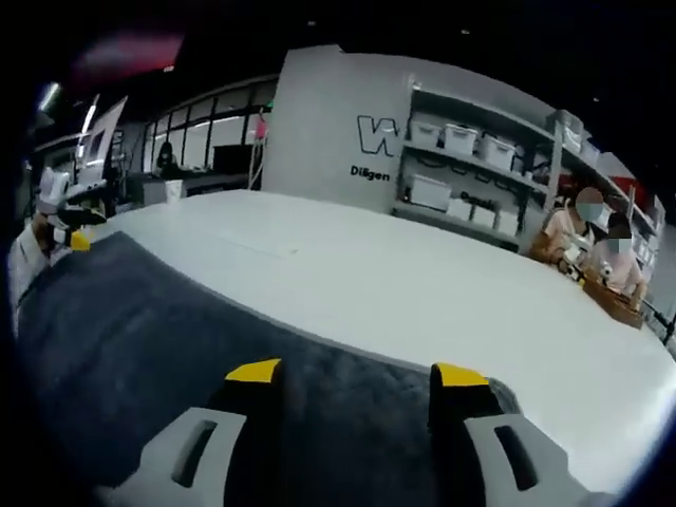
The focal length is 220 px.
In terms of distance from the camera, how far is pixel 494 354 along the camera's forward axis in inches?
7.82

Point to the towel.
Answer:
[158, 326]

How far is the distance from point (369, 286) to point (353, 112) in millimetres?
2630

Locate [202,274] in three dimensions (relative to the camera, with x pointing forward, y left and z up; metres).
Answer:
(0.252, 0.198, -0.015)

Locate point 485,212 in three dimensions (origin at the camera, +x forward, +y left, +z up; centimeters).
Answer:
(190.5, -134.4, 50.0)

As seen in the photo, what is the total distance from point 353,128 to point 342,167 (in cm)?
50.5

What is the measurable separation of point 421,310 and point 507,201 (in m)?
2.631

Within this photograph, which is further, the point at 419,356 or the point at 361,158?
the point at 361,158

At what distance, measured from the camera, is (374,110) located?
7.067 feet

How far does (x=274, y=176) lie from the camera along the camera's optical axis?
8.589 feet

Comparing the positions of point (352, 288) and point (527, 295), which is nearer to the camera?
point (352, 288)

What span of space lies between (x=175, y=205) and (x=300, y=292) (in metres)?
0.678

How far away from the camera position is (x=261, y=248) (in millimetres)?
362

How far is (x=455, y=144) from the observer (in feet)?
5.111

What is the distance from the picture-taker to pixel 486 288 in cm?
36.6

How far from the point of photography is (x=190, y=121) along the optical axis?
3.280 m

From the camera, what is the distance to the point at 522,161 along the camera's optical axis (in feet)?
6.070

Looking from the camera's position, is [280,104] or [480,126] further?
[280,104]
